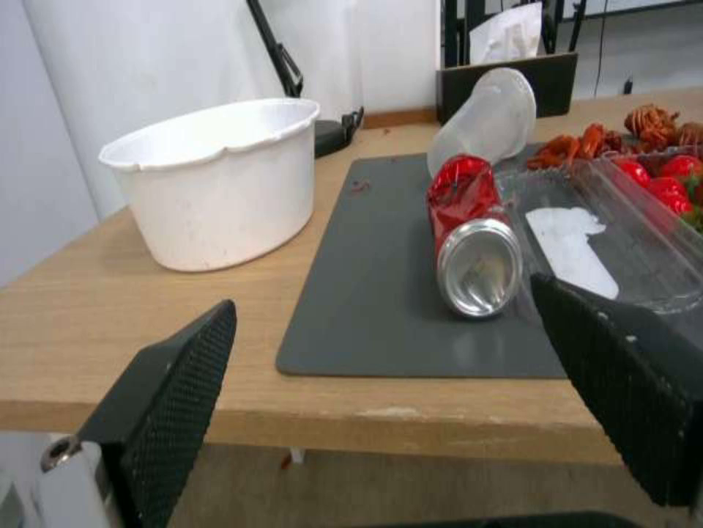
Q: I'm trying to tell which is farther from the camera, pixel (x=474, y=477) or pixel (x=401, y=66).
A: pixel (x=474, y=477)
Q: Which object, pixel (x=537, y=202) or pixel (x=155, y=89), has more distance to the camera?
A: pixel (x=155, y=89)
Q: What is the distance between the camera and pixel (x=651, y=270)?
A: 24.9 centimeters
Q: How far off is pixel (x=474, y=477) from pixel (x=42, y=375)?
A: 102.7 centimeters
